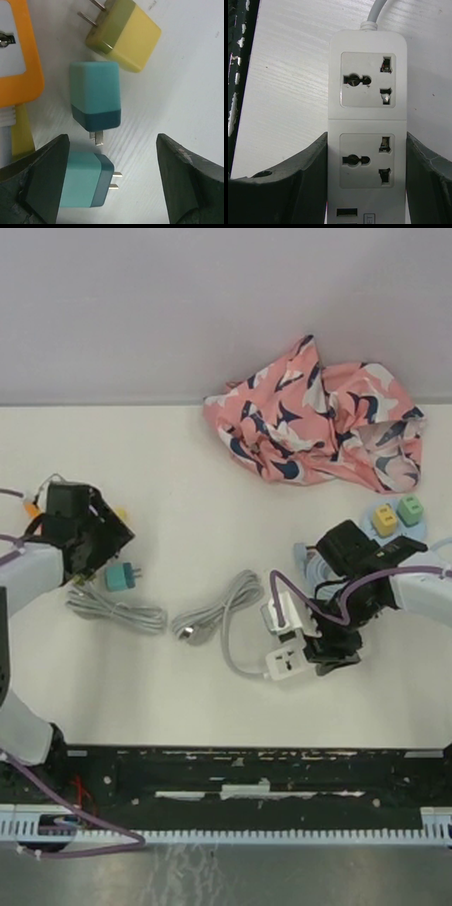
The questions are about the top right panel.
The gap from the gripper tips to the white power strip at pixel column 367, row 116 is around 3 cm.
